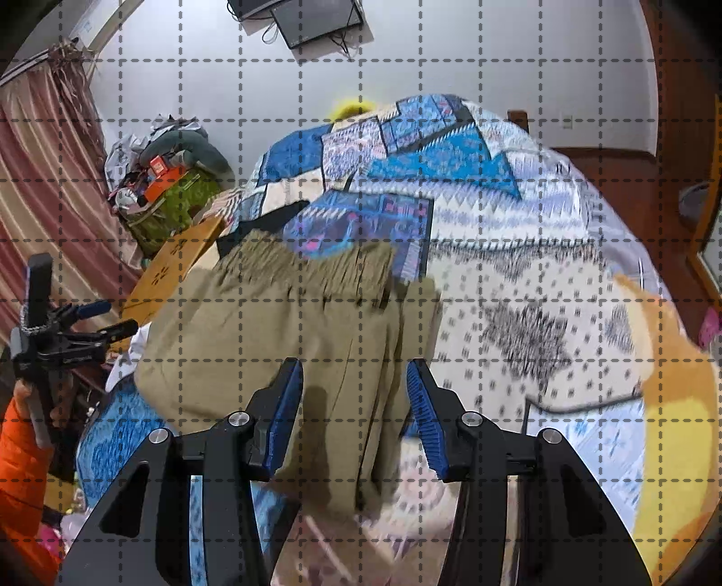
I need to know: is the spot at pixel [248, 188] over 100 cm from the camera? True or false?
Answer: false
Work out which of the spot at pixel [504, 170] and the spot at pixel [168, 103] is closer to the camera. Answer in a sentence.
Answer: That's the spot at pixel [504, 170].
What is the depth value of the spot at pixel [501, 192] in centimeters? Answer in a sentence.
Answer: It's roughly 35.1 cm from the lens.
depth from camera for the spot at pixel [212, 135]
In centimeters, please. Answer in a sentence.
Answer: The camera is 137.0 cm from the spot at pixel [212, 135].
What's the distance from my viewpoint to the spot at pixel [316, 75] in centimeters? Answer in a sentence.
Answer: That's 110.4 cm.
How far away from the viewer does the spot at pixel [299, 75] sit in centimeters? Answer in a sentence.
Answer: Its depth is about 110.1 cm.
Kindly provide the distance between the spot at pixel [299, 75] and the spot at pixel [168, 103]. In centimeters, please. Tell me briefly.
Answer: ~90.9 cm
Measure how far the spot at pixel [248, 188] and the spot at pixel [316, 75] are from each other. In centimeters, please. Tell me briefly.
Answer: 92.4 cm or so.
